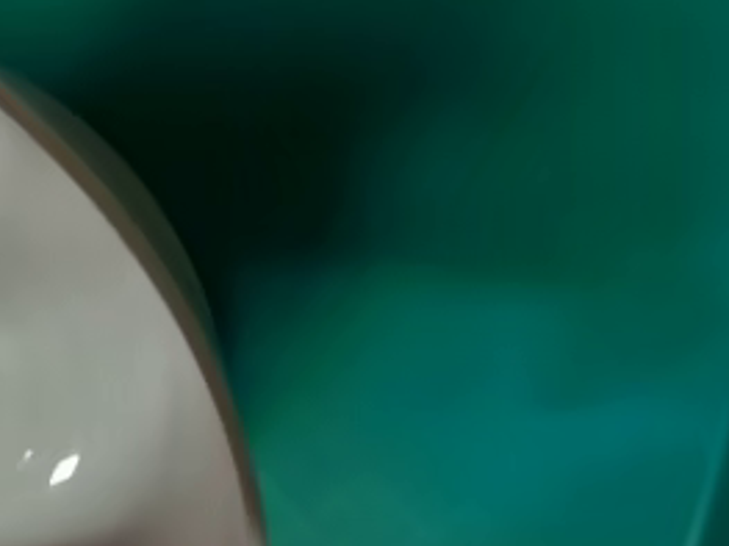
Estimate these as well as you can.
Q1. In this picture, how far from the camera is the point at [575, 331]? Answer in m. Number only.
A1. 0.125

Q2. How far from the point at [414, 128] is the point at [414, 6]? Answer in m. Number only.
A2. 0.014

Q3. The point at [419, 450] is how far from the camera? Answer in m. Number only.
A3. 0.130

